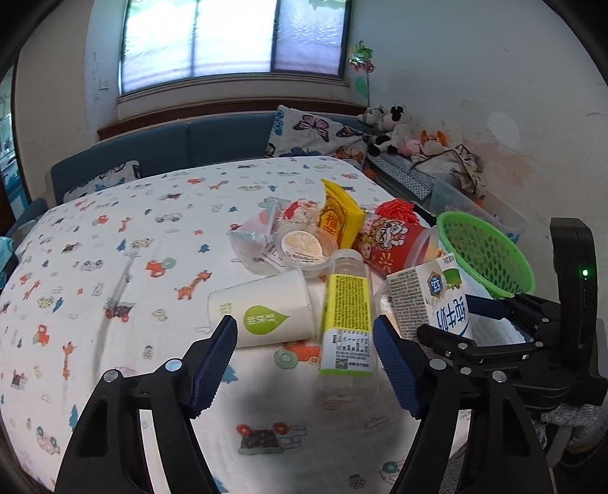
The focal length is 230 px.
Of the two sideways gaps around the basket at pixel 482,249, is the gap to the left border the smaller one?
no
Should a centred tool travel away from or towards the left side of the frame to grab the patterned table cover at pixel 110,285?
towards
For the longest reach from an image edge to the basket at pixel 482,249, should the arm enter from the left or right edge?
left
